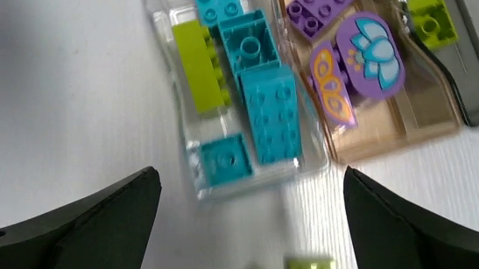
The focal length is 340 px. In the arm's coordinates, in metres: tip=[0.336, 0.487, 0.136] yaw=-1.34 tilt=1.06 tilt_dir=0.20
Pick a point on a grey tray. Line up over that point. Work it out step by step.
Grey tray: at (476, 71)
Where the gripper would land: (249, 185)
Error right in the picture ≈ 0.180 m
Error up in the picture ≈ 0.091 m
Picture right, in the arm's axes = (cos(yaw), sin(yaw)) = (cos(-1.34), sin(-1.34)) = (0.229, -0.973)
Picture up, in the arm's axes = (-sin(yaw), cos(yaw)) = (0.973, 0.229)
Move = error right × picture right + error up × picture up = 0.180 × (0.229, -0.973) + 0.091 × (0.973, 0.229) = (0.130, -0.154) m
New position = tip + move = (0.336, 0.487) + (0.130, -0.154) = (0.466, 0.333) m
Distance to move = √(0.130² + (-0.154)²) = 0.202 m
Lined up before the move (within 0.02 m)? 0.202 ≥ 0.02, so no
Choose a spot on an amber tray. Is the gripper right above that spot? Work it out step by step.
Amber tray: at (440, 129)
Where the gripper would land: (249, 185)
Error right in the picture ≈ 0.116 m
Error up in the picture ≈ 0.033 m
Picture right, in the arm's axes = (cos(yaw), sin(yaw)) = (cos(-1.34), sin(-1.34)) = (0.229, -0.973)
Picture up, in the arm's axes = (-sin(yaw), cos(yaw)) = (0.973, 0.229)
Move = error right × picture right + error up × picture up = 0.116 × (0.229, -0.973) + 0.033 × (0.973, 0.229) = (0.059, -0.105) m
New position = tip + move = (0.336, 0.487) + (0.059, -0.105) = (0.395, 0.382) m
Distance to move = √(0.059² + (-0.105)²) = 0.120 m
Lined up (within 0.02 m)? 0.120 ≥ 0.02, so no
